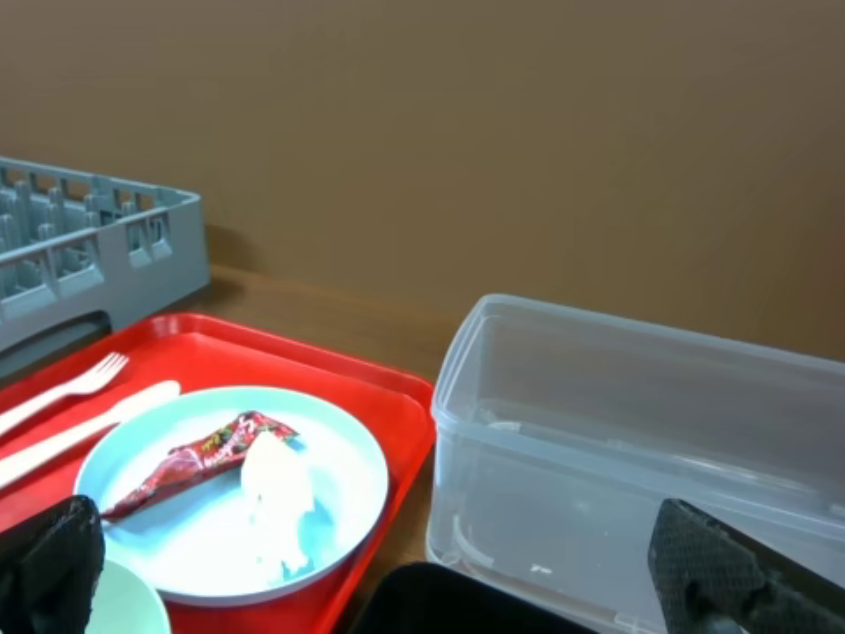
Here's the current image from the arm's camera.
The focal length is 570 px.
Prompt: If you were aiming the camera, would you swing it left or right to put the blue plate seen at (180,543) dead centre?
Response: left

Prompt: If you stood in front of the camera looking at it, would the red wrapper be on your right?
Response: yes

